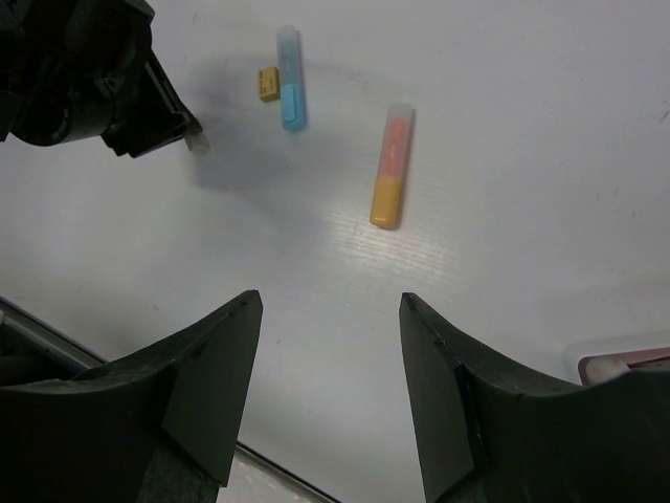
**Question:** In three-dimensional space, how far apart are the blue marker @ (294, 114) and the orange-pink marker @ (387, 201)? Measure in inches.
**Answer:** 5.4

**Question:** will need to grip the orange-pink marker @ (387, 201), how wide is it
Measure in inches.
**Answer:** 0.9

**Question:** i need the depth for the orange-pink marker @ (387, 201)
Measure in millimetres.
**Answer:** 371

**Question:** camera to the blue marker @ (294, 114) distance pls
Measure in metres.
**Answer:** 0.416

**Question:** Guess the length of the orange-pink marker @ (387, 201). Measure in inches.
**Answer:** 4.8

